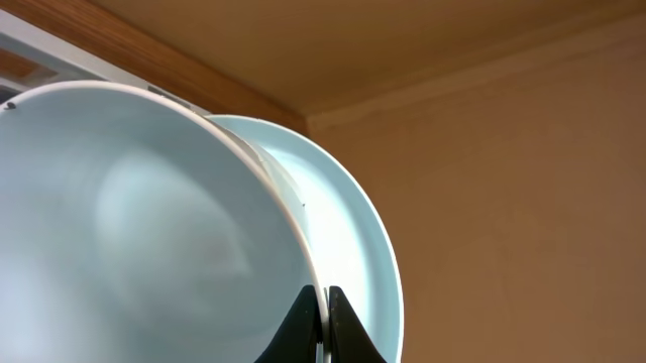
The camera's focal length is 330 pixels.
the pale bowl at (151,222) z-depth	134 millimeters
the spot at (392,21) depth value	355 millimeters
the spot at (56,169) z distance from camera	113 millimeters
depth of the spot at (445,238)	472 millimeters
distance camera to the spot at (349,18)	338 millimeters
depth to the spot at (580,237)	405 millimeters
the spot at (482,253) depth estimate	449 millimeters
